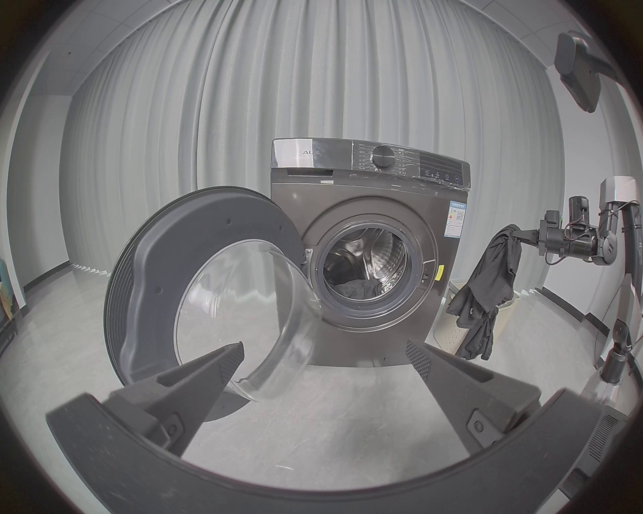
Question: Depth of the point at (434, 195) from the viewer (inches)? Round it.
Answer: 17 in

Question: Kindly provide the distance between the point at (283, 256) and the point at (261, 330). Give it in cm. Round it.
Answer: 17 cm

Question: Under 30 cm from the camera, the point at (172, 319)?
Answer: yes

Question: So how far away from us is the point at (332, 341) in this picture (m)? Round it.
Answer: 0.63 m

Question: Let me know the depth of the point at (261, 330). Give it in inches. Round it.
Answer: 14 in

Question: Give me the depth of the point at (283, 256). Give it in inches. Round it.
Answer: 14 in

